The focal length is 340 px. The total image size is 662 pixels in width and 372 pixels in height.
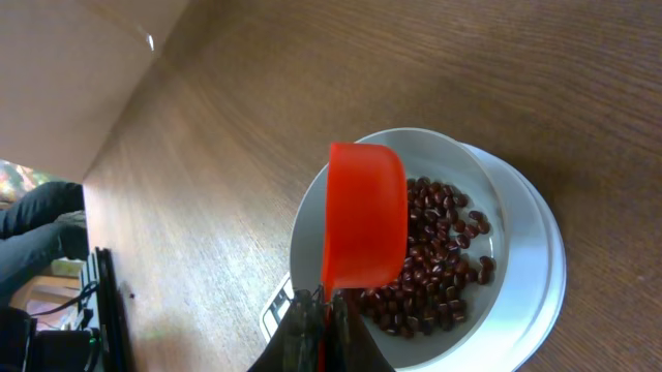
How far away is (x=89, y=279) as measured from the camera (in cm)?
53.7

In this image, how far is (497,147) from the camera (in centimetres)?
23.3

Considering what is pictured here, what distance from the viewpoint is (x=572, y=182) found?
0.198 meters

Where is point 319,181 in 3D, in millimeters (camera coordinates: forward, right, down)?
(207, -6, -3)

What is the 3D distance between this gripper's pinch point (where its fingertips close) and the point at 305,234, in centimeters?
11.3

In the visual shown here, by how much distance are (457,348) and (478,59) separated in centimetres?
22.4

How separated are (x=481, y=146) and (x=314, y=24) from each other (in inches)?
11.23

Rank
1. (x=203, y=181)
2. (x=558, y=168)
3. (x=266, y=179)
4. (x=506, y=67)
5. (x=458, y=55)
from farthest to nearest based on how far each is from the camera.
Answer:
(x=203, y=181)
(x=266, y=179)
(x=458, y=55)
(x=506, y=67)
(x=558, y=168)

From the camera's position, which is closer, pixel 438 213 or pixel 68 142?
pixel 438 213

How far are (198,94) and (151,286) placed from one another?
31.9 cm

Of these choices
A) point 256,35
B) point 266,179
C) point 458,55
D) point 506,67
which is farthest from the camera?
point 256,35

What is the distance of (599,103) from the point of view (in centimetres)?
20.3

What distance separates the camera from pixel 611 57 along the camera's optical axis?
20.8 centimetres

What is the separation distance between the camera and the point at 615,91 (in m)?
0.201

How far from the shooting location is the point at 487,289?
0.548 ft

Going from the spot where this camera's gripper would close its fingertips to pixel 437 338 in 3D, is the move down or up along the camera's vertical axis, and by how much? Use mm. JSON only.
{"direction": "down", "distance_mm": 44}

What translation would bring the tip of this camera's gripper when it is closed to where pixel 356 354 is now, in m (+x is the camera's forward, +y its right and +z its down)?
(-0.032, 0.005, -0.003)

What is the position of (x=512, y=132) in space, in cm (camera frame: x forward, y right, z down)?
(23.0, 12.7, -3.6)

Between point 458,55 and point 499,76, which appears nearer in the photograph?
point 499,76

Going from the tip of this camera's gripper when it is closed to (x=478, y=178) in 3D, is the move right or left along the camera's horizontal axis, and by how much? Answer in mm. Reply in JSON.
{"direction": "right", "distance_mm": 74}

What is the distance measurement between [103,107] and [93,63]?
4.10 inches

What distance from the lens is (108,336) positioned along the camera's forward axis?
44.7 centimetres

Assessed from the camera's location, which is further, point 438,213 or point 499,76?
point 499,76

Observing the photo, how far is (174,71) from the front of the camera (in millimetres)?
687

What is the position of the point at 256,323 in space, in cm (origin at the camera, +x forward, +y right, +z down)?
(31.7, -6.8, 13.2)

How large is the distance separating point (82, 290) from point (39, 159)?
1.522ft

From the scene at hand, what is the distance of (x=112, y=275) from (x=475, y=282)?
0.583 meters
